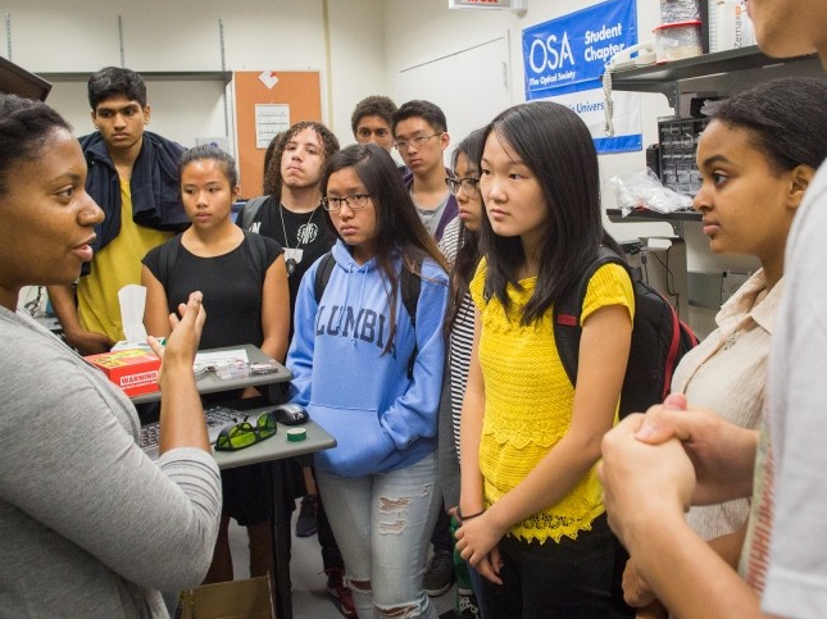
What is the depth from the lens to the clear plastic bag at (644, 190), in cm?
268.6
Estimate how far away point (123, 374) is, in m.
1.926
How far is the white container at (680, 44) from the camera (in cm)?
246.3
